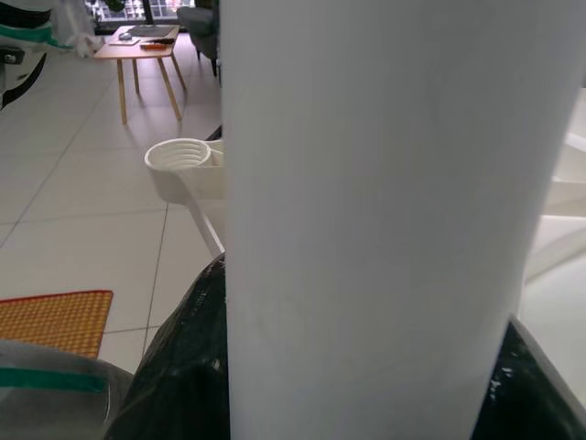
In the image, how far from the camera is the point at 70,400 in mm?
289

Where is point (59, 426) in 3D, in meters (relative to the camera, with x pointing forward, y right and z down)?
(0.276, -0.178, 0.159)

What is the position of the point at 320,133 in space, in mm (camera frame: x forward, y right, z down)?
(51, 3, -11)

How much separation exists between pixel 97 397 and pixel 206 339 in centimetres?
32.8

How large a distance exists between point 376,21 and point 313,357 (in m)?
0.047

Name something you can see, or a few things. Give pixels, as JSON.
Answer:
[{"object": "leg", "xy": [385, 212]}, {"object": "open threaded socket", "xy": [182, 161]}, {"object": "small wooden table", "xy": [137, 51]}]

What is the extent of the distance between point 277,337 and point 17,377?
290 millimetres

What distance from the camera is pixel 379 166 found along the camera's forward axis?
0.051 m

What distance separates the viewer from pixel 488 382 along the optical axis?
61 mm

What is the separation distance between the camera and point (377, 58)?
1.84 inches

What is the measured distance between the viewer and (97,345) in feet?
3.061

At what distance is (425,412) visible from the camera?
5.8 centimetres

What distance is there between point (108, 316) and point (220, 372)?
42.98 inches

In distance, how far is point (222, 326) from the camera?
61 millimetres

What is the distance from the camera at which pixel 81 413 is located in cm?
29.6
